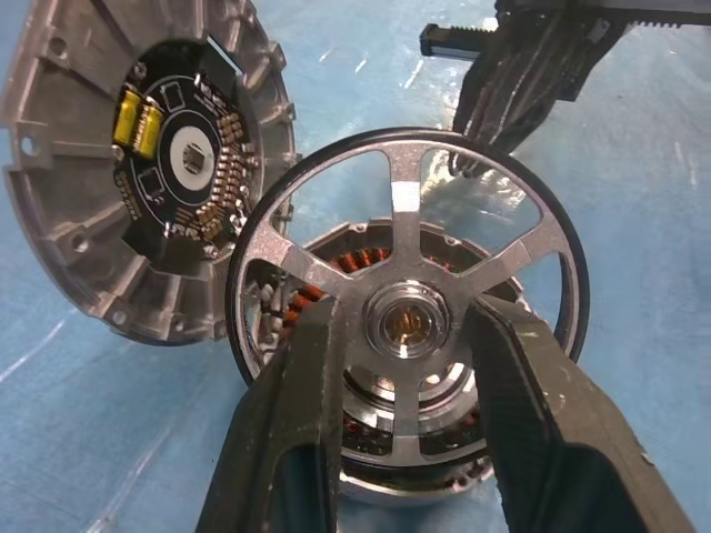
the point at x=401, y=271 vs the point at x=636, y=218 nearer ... the point at x=401, y=271
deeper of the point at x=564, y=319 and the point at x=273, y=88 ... the point at x=273, y=88
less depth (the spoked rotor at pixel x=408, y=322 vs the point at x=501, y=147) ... the spoked rotor at pixel x=408, y=322
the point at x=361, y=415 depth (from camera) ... 0.119 m
